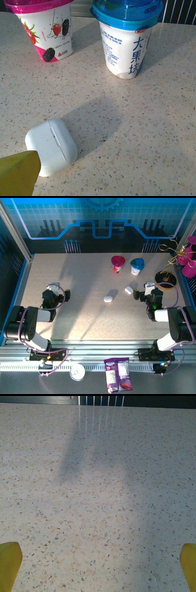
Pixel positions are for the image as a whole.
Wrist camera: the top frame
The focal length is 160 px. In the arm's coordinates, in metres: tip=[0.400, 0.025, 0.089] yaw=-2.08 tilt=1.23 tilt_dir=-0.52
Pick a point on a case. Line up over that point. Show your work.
Case: at (50, 145)
Spot straight below the gripper: (116, 194)
Gap right in the picture ≈ -0.066 m
Gap up in the picture ≈ 0.038 m
Picture right, in the arm's axes = (cos(yaw), sin(yaw)) = (cos(-2.08), sin(-2.08)) = (-0.487, -0.873)
Picture up, in the arm's axes = (-sin(yaw), cos(yaw)) = (0.873, -0.487)
Move = gap right × picture right + gap up × picture up = -0.066 × (-0.487, -0.873) + 0.038 × (0.873, -0.487) = (0.065, 0.039) m
New position = tip + move = (0.400, 0.025) + (0.065, 0.039) = (0.465, 0.064) m
Distance to move = √(0.065² + 0.039²) = 0.076 m
Already lined up (within 0.02 m)? 0.076 ≥ 0.02, so no
